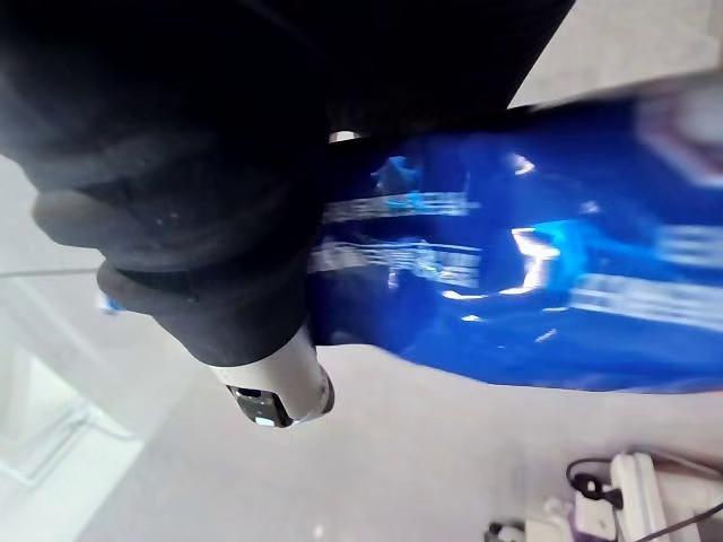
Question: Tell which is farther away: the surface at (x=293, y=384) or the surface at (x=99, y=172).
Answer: the surface at (x=293, y=384)

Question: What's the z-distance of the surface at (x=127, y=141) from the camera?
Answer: 38 mm

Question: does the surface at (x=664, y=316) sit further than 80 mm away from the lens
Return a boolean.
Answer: false

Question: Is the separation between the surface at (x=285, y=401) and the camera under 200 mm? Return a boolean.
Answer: true

